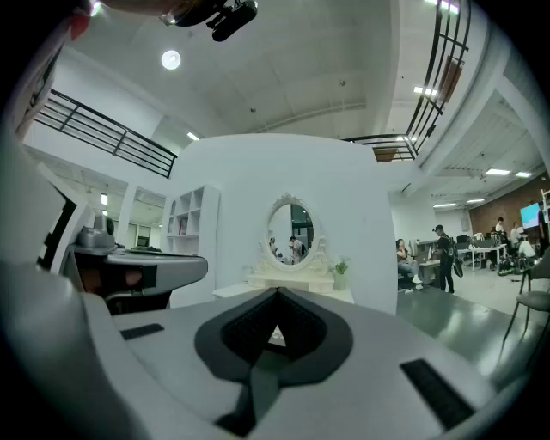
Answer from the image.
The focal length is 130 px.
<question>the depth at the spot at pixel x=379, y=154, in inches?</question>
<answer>Roughly 98.7 inches.</answer>
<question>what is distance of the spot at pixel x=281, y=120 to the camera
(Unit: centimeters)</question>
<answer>Roughly 428.3 centimeters.</answer>
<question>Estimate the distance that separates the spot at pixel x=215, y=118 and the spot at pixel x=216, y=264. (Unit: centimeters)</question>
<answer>Roughly 538.0 centimeters.</answer>
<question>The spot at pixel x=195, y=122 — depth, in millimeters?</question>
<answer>Roughly 3468 millimeters.</answer>
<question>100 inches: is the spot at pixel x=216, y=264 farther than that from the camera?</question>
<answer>No.</answer>
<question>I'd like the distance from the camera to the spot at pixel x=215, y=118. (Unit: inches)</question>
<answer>Roughly 154.3 inches.</answer>
